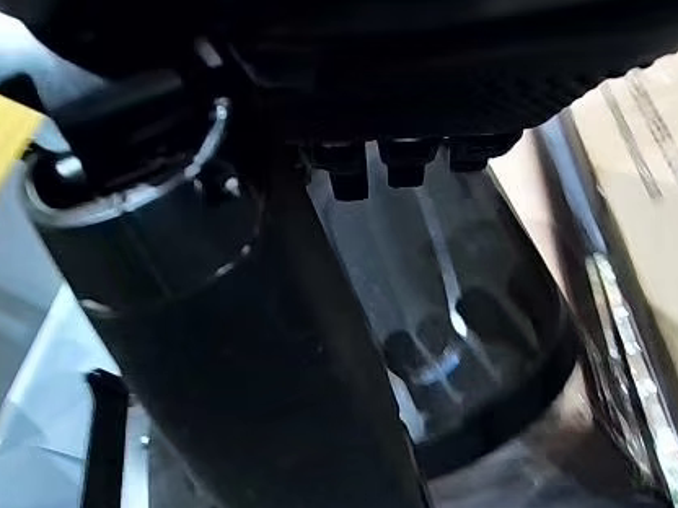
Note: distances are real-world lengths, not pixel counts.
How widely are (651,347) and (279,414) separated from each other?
0.408 feet

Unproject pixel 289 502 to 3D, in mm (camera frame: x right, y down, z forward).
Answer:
(-7, 37, 69)

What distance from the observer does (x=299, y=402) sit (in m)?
0.062

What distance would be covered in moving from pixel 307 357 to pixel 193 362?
0.045 feet

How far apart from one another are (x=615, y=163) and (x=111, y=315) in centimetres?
18.7

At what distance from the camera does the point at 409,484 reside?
76 mm

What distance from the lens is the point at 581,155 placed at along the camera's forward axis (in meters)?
0.203

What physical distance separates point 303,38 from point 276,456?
51 mm

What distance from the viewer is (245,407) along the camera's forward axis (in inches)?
2.42

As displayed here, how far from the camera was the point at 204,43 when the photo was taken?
5.4cm

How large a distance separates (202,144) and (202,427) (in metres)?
0.035

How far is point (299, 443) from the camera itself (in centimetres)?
6.5

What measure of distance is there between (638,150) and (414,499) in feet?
0.536

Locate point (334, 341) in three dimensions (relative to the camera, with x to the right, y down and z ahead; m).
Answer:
(-0.001, 0.011, 0.062)

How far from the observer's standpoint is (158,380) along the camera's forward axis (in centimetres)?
6.0

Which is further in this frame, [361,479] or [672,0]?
[361,479]

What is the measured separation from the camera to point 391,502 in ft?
0.240

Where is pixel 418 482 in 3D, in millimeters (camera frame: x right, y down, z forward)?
(13, 38, 78)

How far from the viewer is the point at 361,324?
6.9cm
